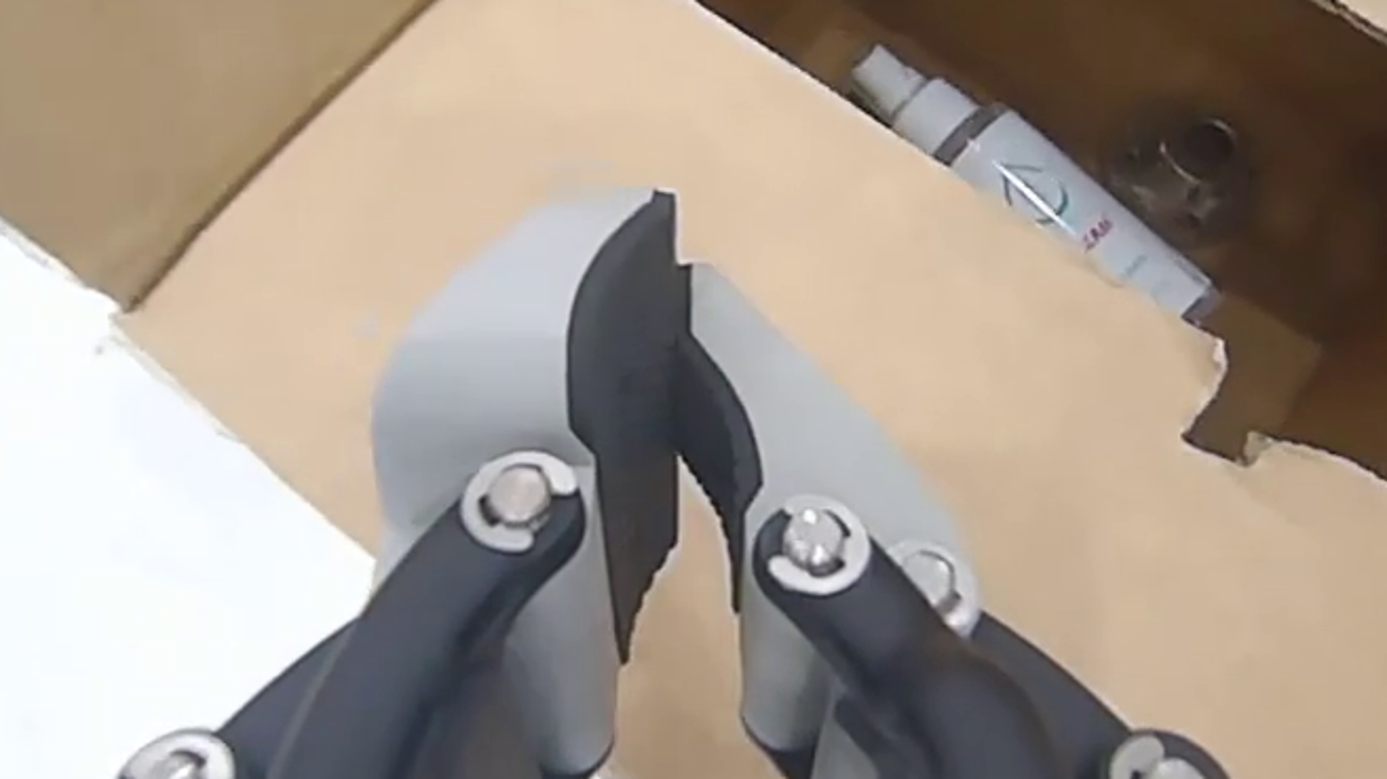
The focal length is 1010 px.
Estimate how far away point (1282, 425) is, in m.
0.330
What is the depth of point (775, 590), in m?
0.087
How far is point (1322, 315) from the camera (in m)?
0.340
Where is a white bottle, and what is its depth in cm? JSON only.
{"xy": [963, 134], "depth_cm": 33.6}
